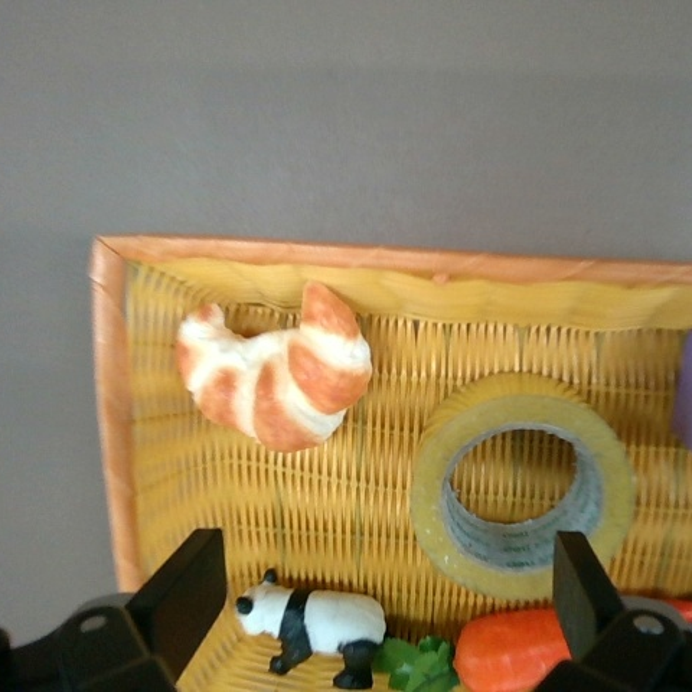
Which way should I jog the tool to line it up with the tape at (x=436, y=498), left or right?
With the gripper as reference, the tape at (x=436, y=498) sits to the right.
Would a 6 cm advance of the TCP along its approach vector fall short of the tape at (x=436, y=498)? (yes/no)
Yes.
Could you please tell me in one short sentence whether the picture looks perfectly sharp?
No, the picture looks slightly soft and grainy.
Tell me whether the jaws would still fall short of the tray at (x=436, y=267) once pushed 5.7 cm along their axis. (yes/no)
Yes.
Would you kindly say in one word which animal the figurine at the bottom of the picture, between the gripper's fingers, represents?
Panda
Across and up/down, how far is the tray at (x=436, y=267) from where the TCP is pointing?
You point straight at the tray at (x=436, y=267) after moving 1.6 cm right and 9.2 cm up.
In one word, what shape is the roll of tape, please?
Ring
